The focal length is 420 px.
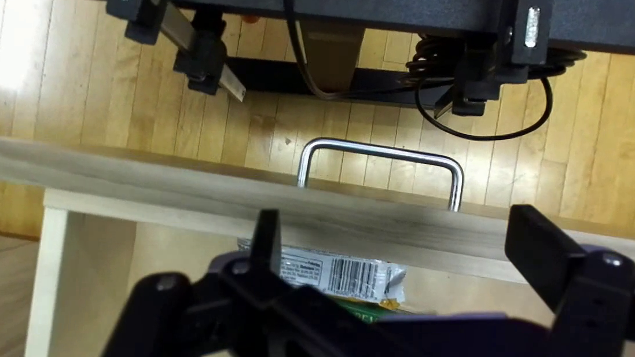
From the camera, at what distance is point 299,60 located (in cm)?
27.4

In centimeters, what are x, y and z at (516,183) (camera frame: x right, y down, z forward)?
(47.3, 1.2, 100.8)

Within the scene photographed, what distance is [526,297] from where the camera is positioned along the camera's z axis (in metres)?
0.313

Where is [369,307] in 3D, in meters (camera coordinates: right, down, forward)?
(0.037, 0.091, 0.297)

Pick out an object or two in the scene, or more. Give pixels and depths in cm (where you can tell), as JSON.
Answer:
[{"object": "metal handle", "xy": [380, 148], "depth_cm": 27.9}, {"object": "green wrapper", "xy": [366, 310]}]

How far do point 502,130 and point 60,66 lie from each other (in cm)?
107.4

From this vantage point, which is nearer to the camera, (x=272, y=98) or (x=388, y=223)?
(x=388, y=223)

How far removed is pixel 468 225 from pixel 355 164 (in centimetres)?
81.1

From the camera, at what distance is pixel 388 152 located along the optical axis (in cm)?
27.9

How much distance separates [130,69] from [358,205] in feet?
3.202

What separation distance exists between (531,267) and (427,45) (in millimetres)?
251

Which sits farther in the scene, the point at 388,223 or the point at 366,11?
the point at 366,11

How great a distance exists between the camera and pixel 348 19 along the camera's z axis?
24.8cm

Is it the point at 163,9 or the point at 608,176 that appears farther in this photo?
the point at 608,176

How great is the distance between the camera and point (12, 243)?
91.6 centimetres

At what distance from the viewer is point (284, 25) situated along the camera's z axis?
999 millimetres

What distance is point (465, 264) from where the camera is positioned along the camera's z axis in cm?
22.1

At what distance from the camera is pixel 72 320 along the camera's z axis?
0.826 ft
